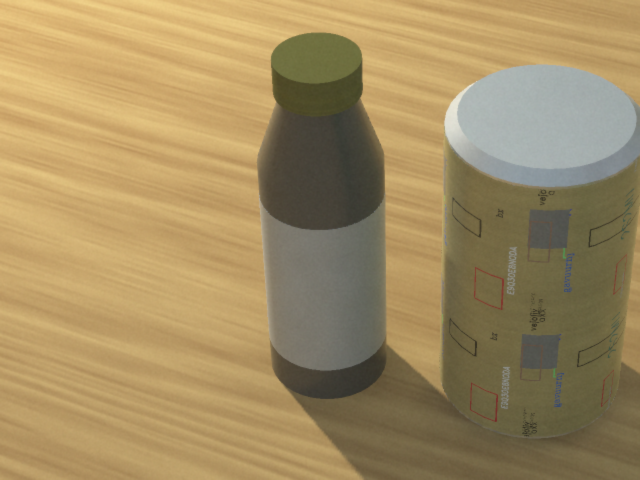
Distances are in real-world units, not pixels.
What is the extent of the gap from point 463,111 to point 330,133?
0.044 metres

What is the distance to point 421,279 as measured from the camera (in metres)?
0.658

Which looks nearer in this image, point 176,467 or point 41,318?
point 176,467

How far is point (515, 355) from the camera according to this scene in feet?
1.837

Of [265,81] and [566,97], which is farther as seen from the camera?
[265,81]

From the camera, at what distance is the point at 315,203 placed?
54.9cm

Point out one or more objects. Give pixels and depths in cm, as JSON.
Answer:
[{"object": "can", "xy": [537, 247], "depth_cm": 52.7}]

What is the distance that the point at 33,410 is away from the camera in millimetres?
609

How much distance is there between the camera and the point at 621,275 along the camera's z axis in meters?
0.551

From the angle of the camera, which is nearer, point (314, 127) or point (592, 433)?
point (314, 127)

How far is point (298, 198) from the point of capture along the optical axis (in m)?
0.549

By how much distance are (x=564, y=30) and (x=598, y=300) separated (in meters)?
0.274

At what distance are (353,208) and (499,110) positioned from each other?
0.195ft

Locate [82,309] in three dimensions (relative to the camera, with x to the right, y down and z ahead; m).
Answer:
(-0.094, 0.028, 0.651)

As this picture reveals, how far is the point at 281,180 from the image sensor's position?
21.64 inches

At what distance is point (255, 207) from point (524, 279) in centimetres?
18.7

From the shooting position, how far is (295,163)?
54.5 cm

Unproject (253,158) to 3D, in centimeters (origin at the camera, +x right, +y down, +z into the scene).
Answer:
(-2.9, -3.6, 72.3)
